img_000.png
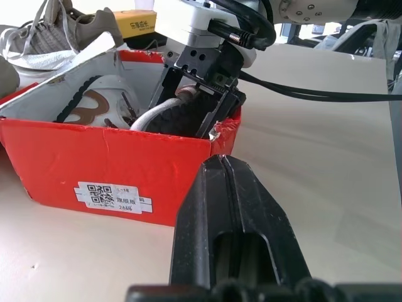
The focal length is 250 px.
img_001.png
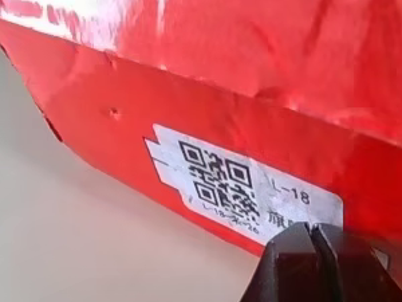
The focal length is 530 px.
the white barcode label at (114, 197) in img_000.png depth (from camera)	17.8 cm
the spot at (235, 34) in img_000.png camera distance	16.1 cm
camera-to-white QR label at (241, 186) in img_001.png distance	10.8 cm
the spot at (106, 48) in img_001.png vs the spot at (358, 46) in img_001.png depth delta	3.0 cm
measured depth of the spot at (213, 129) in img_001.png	10.0 cm
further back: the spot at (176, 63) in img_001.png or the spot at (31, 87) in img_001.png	the spot at (31, 87) in img_001.png
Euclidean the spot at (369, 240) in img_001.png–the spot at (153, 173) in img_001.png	6.3 cm
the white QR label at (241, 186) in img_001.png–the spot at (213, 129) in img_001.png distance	1.5 cm
